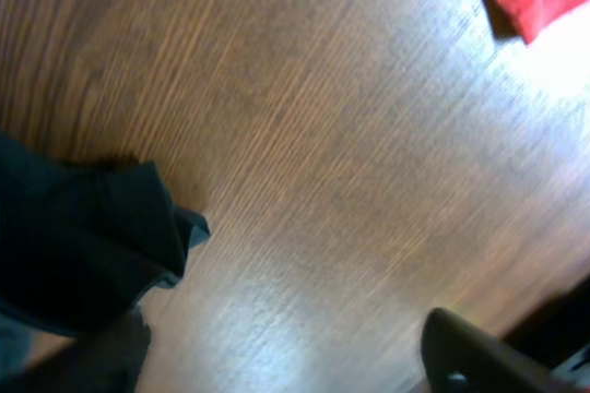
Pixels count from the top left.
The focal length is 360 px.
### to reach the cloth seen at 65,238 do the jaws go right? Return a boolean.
False

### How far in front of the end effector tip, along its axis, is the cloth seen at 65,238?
Roughly 31 mm ahead of the tips.

